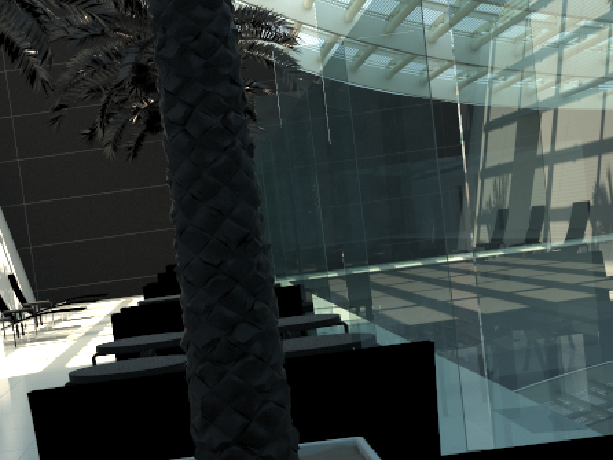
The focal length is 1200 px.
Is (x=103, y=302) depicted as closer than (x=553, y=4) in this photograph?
No

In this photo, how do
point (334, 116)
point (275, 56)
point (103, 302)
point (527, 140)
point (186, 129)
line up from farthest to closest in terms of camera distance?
point (103, 302), point (275, 56), point (334, 116), point (186, 129), point (527, 140)

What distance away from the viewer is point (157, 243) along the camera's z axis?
111 ft

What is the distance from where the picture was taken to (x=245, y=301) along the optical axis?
3.59 meters

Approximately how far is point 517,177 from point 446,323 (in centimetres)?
293

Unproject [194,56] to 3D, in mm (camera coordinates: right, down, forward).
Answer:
(-334, -505, 3605)

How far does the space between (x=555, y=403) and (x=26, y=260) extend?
31.5 meters

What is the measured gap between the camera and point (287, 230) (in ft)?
38.3

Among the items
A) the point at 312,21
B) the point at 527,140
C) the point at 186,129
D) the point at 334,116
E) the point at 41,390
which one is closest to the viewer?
the point at 527,140

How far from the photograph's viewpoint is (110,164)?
33.7 metres

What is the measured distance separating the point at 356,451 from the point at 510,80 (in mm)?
1453

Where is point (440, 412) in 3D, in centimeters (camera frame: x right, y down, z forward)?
(67, 91, 605)

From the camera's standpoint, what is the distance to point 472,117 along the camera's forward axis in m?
3.18

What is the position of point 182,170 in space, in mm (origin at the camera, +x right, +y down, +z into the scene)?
(-373, -176, 3616)

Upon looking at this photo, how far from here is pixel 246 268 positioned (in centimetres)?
360

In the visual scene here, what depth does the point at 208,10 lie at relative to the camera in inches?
142

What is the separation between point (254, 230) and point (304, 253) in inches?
205

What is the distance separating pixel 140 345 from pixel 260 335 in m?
4.15

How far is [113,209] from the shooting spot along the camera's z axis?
3372cm

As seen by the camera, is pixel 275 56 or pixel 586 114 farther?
pixel 275 56

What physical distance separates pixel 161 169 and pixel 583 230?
3105 centimetres

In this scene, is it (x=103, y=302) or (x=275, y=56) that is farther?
(x=103, y=302)

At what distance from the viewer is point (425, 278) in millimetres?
6045
